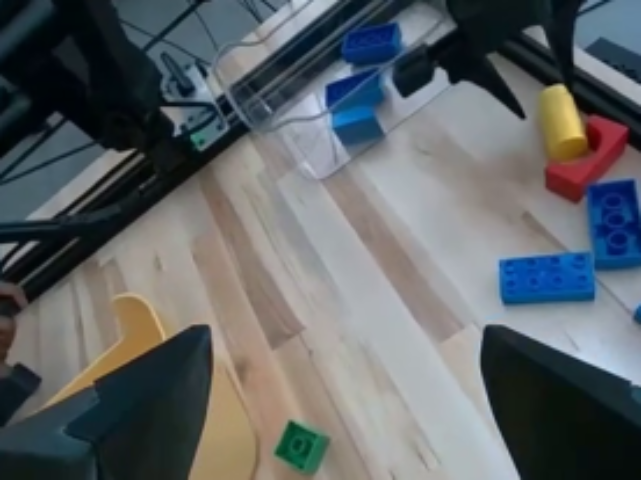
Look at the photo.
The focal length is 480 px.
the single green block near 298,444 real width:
4 cm
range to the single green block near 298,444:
39 cm
